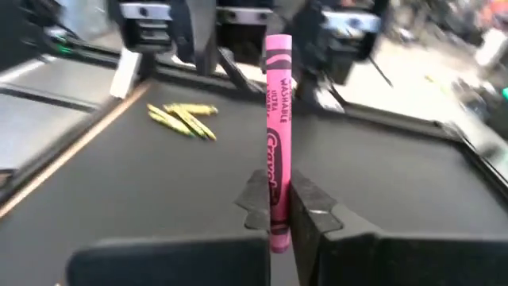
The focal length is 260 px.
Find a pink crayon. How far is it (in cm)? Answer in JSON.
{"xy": [279, 90], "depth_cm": 9.0}
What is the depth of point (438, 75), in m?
3.915
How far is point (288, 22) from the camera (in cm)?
15.3
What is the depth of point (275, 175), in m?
0.098
